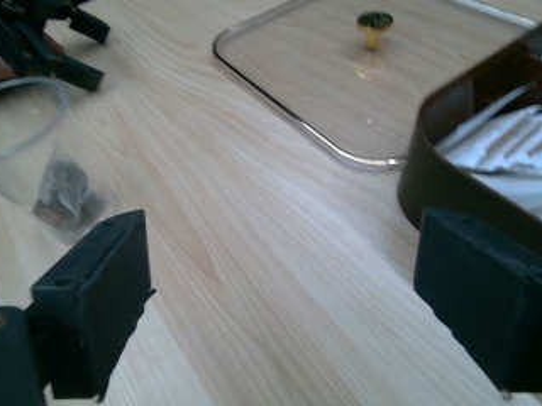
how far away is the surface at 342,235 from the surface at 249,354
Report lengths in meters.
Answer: Just about 0.093m.
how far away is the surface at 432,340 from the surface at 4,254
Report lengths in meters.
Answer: Just about 0.281m.
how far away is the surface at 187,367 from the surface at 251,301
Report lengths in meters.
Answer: Just about 0.050m.
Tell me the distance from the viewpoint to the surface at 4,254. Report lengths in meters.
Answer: Estimated at 0.250m.
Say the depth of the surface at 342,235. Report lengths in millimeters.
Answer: The depth is 239mm.
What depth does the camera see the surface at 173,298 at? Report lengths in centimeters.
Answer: Around 22.1cm.
